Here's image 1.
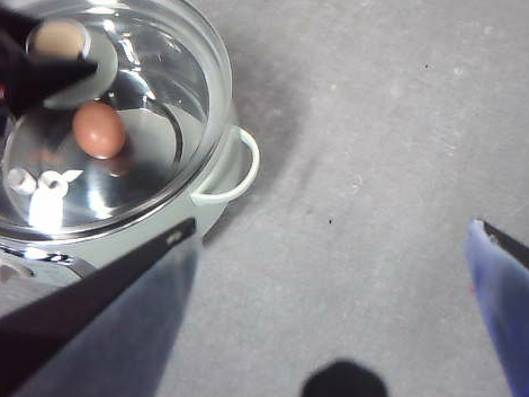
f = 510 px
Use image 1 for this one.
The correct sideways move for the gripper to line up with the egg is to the left.
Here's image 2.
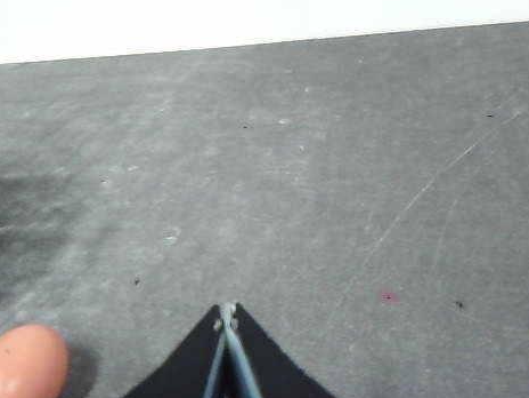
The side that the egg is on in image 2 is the left.
